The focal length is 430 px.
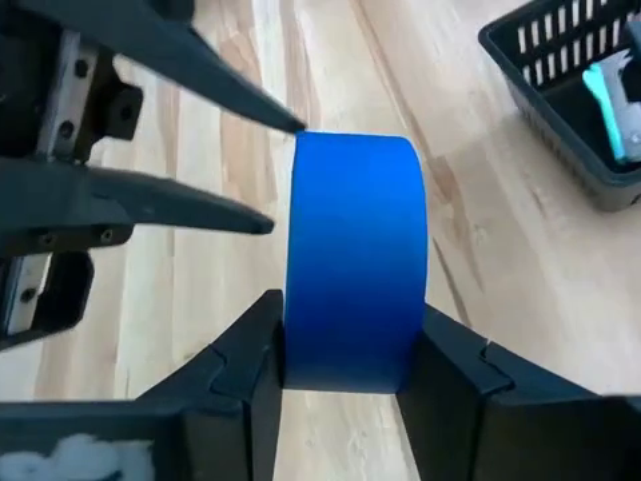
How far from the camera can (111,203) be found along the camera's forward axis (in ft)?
0.394

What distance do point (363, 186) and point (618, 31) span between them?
23.6cm

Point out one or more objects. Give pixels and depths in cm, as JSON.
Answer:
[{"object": "blue tape", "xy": [354, 261], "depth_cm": 7.7}]

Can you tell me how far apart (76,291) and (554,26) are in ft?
0.860

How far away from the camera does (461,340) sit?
77 millimetres

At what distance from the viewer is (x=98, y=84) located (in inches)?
5.79

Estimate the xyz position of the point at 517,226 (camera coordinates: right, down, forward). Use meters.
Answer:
(0.100, -0.007, 0.225)

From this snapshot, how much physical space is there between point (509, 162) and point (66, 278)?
22.8 cm

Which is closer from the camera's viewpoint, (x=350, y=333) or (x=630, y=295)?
(x=350, y=333)

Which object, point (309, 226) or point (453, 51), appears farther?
point (453, 51)

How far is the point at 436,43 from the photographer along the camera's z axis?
30.9cm

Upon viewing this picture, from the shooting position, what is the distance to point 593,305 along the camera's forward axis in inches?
7.71

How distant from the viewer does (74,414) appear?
0.110 feet

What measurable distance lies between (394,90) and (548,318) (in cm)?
18.1

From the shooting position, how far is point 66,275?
0.565ft

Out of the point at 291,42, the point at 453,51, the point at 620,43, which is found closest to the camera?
the point at 620,43

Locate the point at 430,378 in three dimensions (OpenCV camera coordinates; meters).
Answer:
(0.019, 0.024, 0.076)

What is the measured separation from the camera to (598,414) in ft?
0.132
